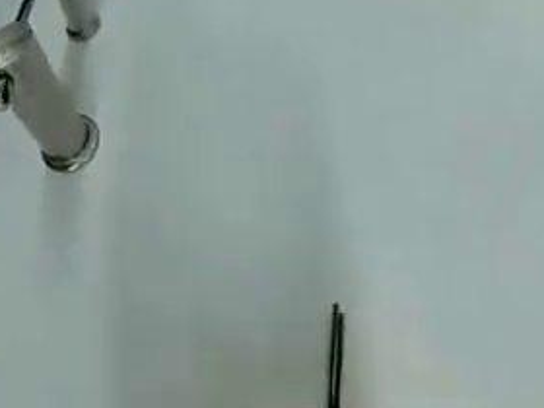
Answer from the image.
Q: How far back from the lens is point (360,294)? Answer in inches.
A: 5.7
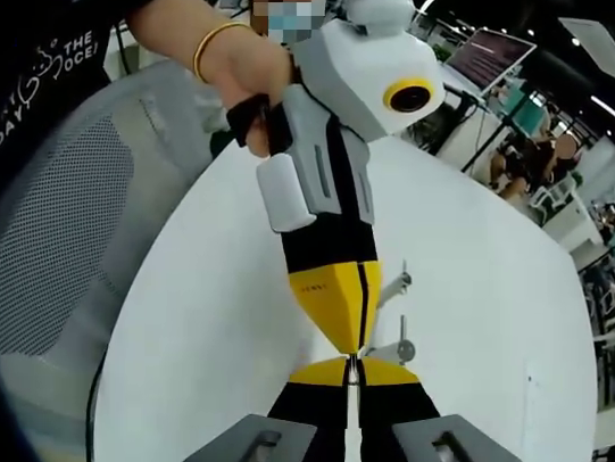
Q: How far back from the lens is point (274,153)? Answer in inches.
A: 3.9
